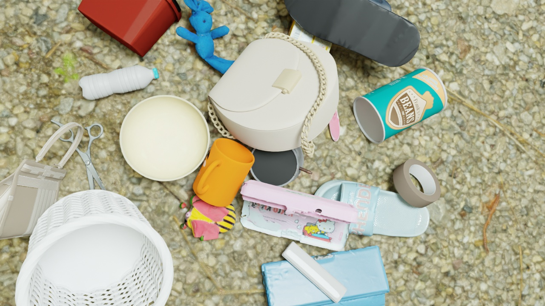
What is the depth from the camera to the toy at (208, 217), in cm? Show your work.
Edges: (185, 214), (233, 226)
Real size parallel to the image plane: about 9.1 cm
Apparent size = sqrt((233 - 185)^2 + (226 - 214)^2) = 49 px
Focal length: about 390 px
Distance from the camera = focal length * real size / apparent size = 390 * 9.1 / 49 = 72.4 cm
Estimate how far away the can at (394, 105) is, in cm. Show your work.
Edges: (358, 125), (442, 83)
Real size parallel to the image plane: about 18.4 cm
Apparent size = sqrt((442 - 358)^2 + (125 - 83)^2) = 94 px
Distance from the camera = focal length * real size / apparent size = 390 * 18.4 / 94 = 76.3 cm
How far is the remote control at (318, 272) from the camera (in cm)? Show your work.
Edges: (287, 247), (342, 297)
Real size parallel to the image plane: about 13.5 cm
Apparent size = sqrt((342 - 287)^2 + (297 - 247)^2) = 74 px
Distance from the camera = focal length * real size / apparent size = 390 * 13.5 / 74 = 71.1 cm
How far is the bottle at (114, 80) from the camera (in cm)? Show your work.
Edges: (81, 89), (157, 72)
Real size parallel to the image plane: about 14.3 cm
Apparent size = sqrt((157 - 81)^2 + (89 - 72)^2) = 78 px
Distance from the camera = focal length * real size / apparent size = 390 * 14.3 / 78 = 71.5 cm
